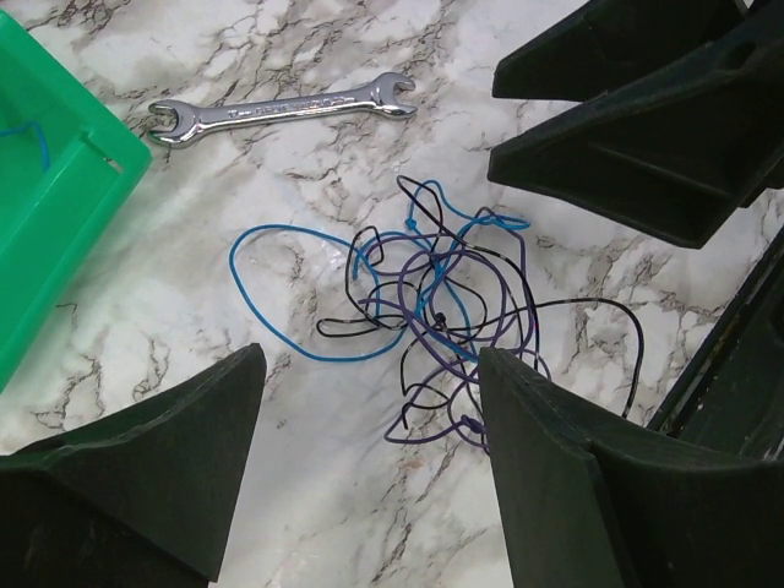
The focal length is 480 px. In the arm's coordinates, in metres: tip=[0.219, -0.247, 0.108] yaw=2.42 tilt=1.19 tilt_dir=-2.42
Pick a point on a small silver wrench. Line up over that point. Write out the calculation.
Small silver wrench: pixel (197, 121)
Spot straight below the gripper: (323, 391)
Gap right in the image ~ -0.072 m
Gap up in the image ~ 0.131 m
Image right, in the arm's axes = (cos(yaw), sin(yaw)) = (cos(2.42), sin(2.42)) = (-0.751, 0.661)
Image up, in the arm's axes = (-sin(yaw), cos(yaw)) = (-0.661, -0.751)
Move = gap right * image right + gap up * image up = -0.072 * (-0.751, 0.661) + 0.131 * (-0.661, -0.751) = (-0.033, -0.146) m
New position = tip + move = (0.219, -0.247) + (-0.033, -0.146) = (0.186, -0.393) m
Distance to move = sqrt((-0.033)**2 + (-0.146)**2) = 0.150 m
Already lined up (within 0.02 m)? 0.150 >= 0.02, so no
